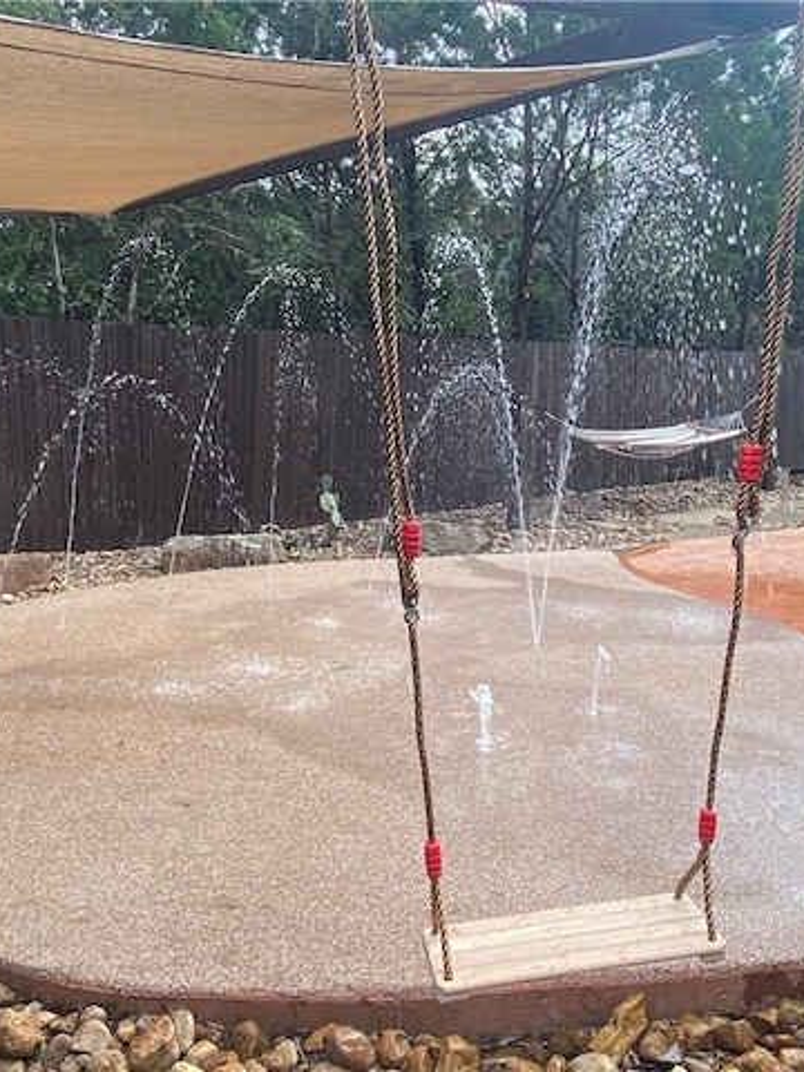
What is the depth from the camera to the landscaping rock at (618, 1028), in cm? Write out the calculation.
Edge pixels: (643, 994), (599, 1053)
True span parallel to the image plane ≈ 11.5 cm
Apparent span = √((643 - 599)² + (1053 - 994)²) = 74 px
Focal length ≈ 990 px
Distance from the camera = focal length · true span / apparent span = 990 · 11.5 / 74 = 153.9 cm
